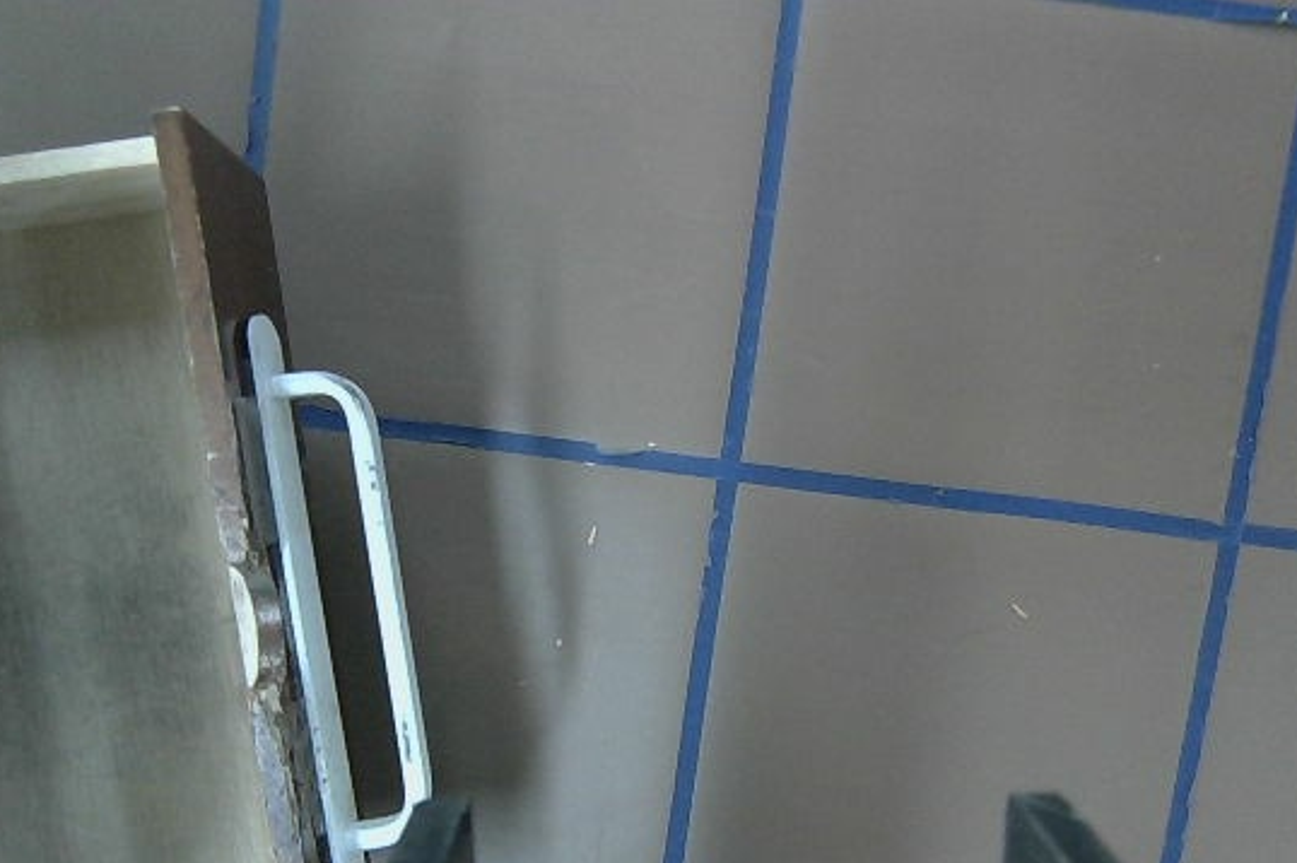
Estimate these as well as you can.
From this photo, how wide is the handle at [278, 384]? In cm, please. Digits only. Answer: 3.6
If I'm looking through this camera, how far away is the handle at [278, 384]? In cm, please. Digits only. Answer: 36.9
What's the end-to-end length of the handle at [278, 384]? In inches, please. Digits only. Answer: 6.6
